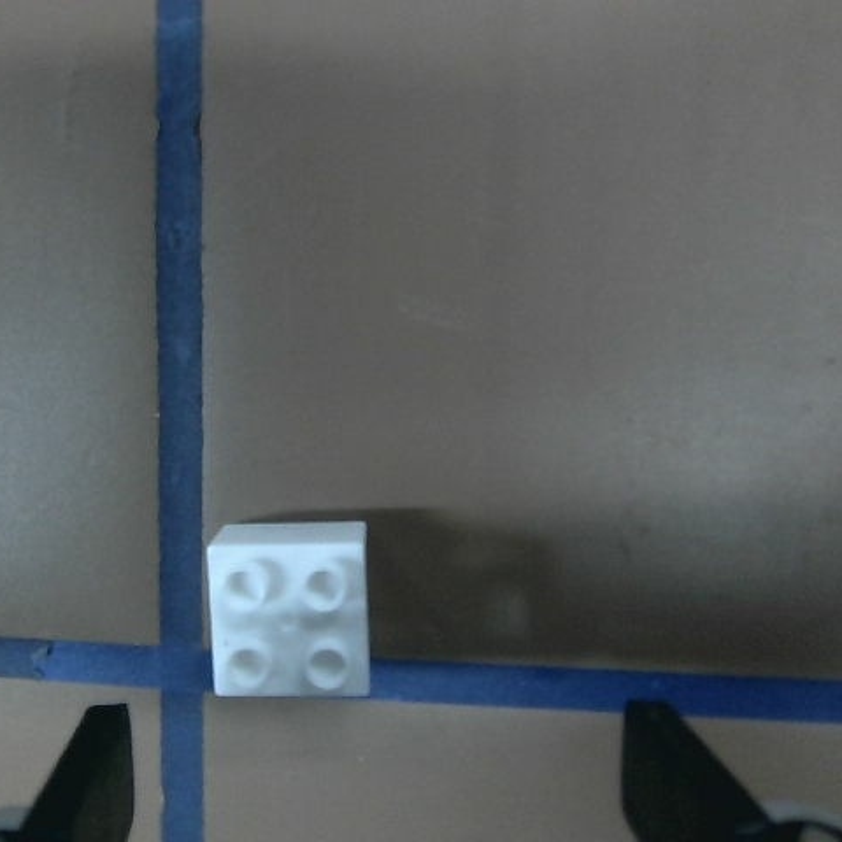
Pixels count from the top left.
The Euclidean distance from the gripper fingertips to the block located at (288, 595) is 1.2 in.
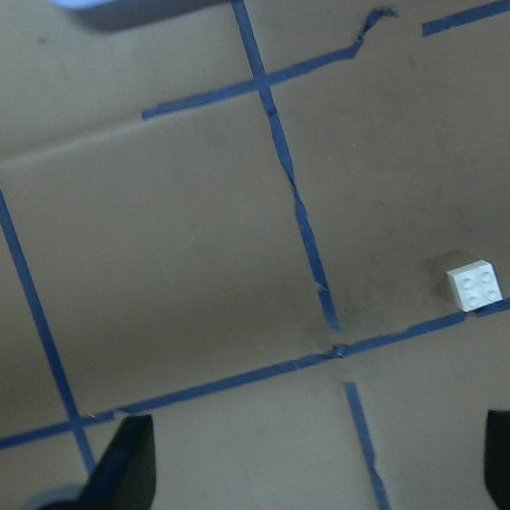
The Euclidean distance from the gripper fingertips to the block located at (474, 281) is 12.5 in.
